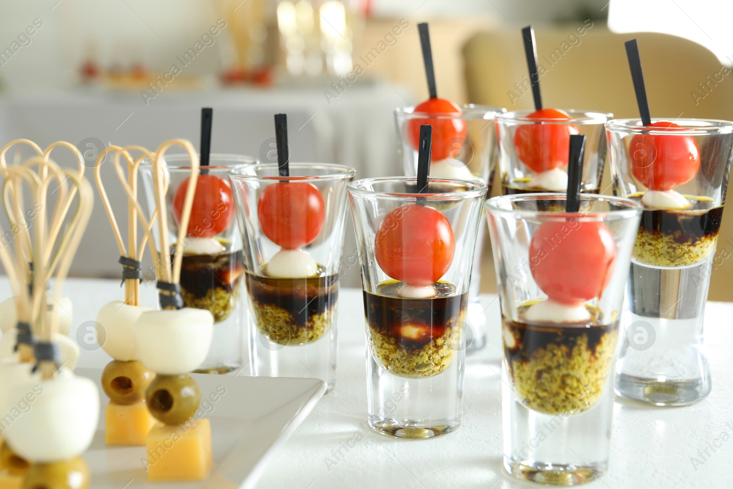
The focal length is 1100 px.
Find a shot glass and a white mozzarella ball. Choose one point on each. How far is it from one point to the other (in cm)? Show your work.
Shot glass: pixel (559, 327), depth ≈ 32.7 cm
White mozzarella ball: pixel (174, 339), depth ≈ 31.7 cm
Difference in the image plane ≈ 11.2 cm
Depth difference = 32.7 − 31.7 = 1.0 cm
Total distance = √(difference in the image plane² + depth difference²) = √(11.2² + 1.0²) = 11.2 cm
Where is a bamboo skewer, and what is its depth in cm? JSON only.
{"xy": [131, 208], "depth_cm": 35.9}
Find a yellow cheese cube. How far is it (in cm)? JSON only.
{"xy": [179, 452], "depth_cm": 32.5}
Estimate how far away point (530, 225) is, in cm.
32.2
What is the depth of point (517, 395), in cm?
33.9
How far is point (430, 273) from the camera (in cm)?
35.7
